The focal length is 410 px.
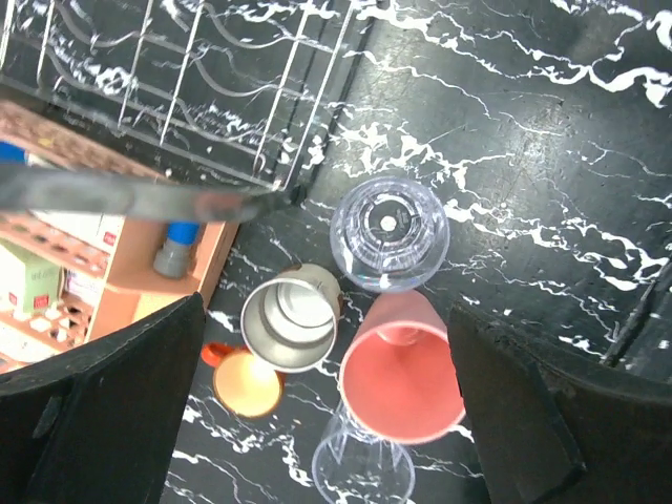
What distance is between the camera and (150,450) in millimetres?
106

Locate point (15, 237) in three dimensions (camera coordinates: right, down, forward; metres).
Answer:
(-0.264, -0.014, 0.344)

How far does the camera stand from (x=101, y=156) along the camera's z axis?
0.37m

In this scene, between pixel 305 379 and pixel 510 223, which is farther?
pixel 305 379

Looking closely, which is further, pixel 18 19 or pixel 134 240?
pixel 18 19

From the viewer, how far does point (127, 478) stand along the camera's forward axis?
0.09 m

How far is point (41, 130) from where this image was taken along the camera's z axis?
1.203 ft

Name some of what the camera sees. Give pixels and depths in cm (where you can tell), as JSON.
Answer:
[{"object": "glass", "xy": [389, 232]}, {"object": "steel cup", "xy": [289, 324], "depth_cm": 40.0}]

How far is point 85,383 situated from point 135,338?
0.077 ft

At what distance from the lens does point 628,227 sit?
347 millimetres

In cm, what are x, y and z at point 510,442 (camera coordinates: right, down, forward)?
(4.3, 4.4, 9.5)

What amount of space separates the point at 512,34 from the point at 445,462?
402 mm

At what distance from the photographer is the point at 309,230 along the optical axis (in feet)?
1.28

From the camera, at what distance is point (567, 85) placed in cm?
33.2

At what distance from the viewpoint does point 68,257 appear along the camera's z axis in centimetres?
34.9

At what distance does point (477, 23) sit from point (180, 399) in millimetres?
353

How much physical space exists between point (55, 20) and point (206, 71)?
157mm

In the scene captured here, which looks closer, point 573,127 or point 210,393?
point 573,127
